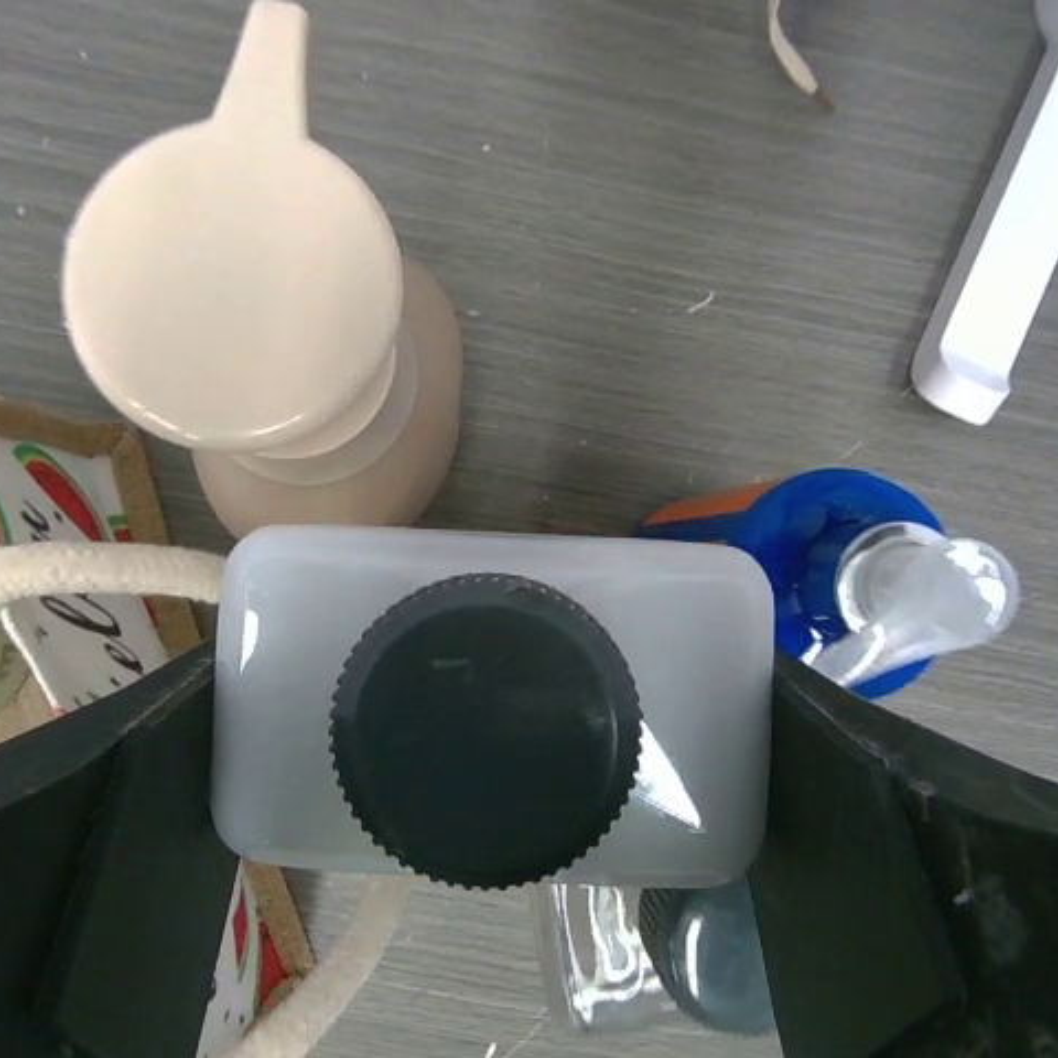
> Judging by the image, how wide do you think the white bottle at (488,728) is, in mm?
43 mm
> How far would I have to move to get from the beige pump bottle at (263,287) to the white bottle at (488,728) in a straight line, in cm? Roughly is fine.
7 cm
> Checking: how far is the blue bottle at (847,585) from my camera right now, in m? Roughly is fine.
0.16 m
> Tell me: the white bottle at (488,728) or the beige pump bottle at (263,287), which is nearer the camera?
the white bottle
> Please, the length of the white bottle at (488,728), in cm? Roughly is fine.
7 cm
